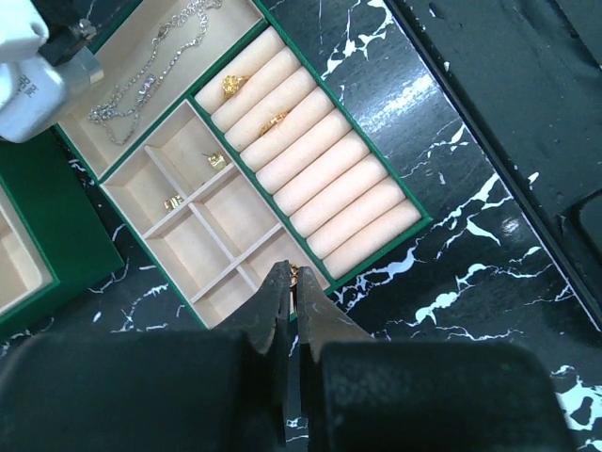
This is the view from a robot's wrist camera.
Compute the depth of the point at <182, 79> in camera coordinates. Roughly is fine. Roughly 9 inches
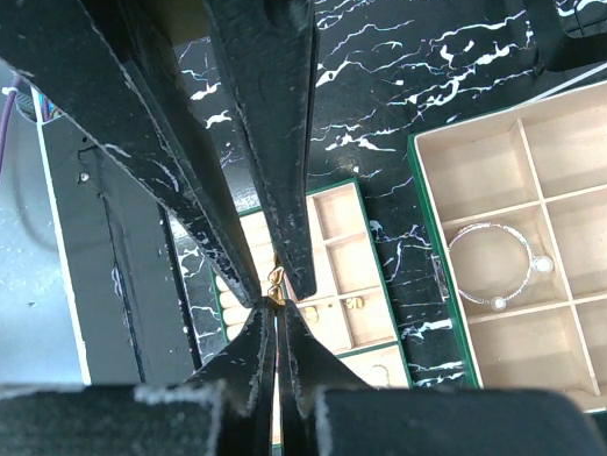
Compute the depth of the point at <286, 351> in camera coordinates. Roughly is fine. Roughly 4 inches
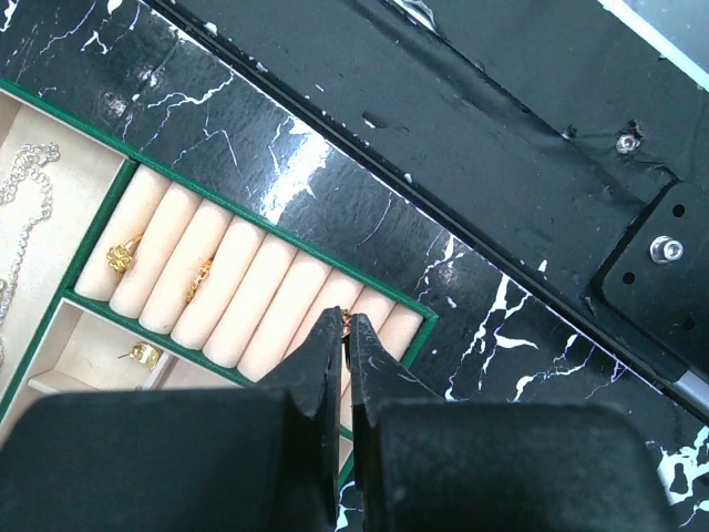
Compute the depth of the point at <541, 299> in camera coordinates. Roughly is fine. Roughly 9 inches
